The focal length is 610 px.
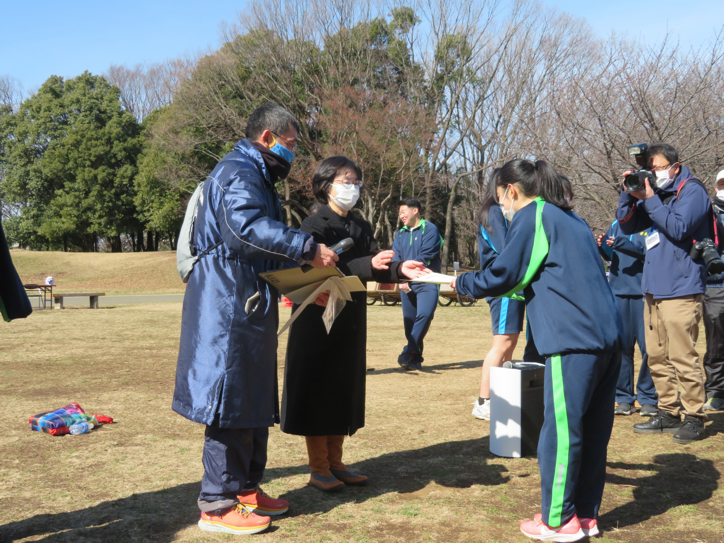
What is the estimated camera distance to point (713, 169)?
14.5 metres

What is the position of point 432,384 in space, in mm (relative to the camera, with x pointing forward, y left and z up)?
(6891, -800, -1281)

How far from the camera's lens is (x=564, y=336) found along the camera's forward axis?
284 centimetres

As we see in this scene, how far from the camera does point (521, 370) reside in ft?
14.0

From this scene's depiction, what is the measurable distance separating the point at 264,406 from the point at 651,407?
3927 millimetres

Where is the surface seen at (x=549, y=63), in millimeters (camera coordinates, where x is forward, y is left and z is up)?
(27562, -8479, 9402)

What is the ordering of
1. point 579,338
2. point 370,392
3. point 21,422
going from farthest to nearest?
point 370,392 > point 21,422 > point 579,338

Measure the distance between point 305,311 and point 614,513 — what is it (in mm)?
2072

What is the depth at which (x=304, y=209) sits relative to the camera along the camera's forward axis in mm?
31594

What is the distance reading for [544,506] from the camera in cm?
293

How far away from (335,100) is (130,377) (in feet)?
71.0

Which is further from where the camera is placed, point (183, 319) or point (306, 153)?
point (306, 153)

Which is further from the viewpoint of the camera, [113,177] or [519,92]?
[113,177]

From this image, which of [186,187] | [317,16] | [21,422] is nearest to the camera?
[21,422]

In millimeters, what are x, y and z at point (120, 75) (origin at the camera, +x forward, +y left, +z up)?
(54125, 21494, 17446)

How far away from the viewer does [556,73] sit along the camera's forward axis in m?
23.7

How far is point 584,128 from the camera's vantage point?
1603 cm

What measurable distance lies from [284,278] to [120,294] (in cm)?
2327

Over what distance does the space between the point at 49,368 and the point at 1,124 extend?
45.3 meters

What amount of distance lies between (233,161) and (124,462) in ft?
7.67

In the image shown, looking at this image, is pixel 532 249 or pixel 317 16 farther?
pixel 317 16

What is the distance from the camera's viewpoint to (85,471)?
3.96 metres

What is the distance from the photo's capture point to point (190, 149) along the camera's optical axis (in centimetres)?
3166
